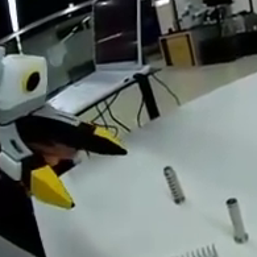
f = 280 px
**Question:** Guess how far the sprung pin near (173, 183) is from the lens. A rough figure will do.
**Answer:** Estimated at 37 centimeters.

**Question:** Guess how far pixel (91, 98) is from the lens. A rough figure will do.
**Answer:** Estimated at 63 centimeters.

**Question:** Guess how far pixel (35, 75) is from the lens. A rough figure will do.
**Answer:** Estimated at 30 centimeters.

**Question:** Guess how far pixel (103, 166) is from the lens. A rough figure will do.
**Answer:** Estimated at 62 centimeters.

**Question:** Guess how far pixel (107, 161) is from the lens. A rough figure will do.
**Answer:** Estimated at 64 centimeters.

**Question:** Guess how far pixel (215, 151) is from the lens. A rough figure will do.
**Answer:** Estimated at 49 centimeters.

